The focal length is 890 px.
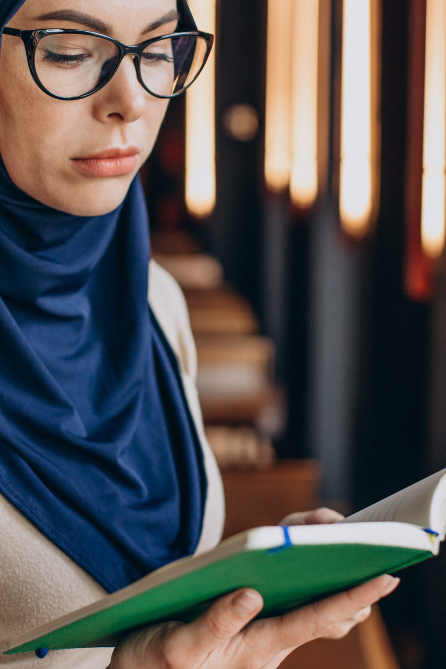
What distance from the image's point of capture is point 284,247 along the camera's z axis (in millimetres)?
5592

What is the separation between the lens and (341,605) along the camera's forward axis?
2.28 feet

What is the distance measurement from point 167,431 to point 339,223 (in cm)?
252

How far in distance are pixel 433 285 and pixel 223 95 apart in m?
5.34

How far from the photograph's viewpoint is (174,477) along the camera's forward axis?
102 centimetres

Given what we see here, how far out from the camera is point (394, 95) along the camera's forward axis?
9.03 feet

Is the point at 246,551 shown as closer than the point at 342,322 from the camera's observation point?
Yes

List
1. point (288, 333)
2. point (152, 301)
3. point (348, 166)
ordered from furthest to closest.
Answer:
point (288, 333)
point (348, 166)
point (152, 301)

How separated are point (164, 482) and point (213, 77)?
22.4 ft

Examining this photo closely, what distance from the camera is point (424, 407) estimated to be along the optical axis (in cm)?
296

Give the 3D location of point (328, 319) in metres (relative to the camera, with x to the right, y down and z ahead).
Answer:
(0.48, -0.07, 4.02)

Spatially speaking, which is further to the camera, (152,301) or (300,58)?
(300,58)

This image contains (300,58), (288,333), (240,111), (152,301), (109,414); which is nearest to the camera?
(109,414)

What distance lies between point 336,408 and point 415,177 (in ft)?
5.30

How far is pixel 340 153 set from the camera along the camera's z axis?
3374mm

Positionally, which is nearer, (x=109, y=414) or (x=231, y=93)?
(x=109, y=414)

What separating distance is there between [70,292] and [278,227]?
501 cm

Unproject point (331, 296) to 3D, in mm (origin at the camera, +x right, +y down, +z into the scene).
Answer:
(485, -171, 3983)

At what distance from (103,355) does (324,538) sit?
491 mm

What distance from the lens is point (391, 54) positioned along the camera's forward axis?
108 inches

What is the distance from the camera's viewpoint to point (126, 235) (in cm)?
105

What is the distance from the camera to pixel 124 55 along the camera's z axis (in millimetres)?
838

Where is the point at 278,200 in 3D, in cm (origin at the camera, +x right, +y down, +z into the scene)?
(36, -89, 585)
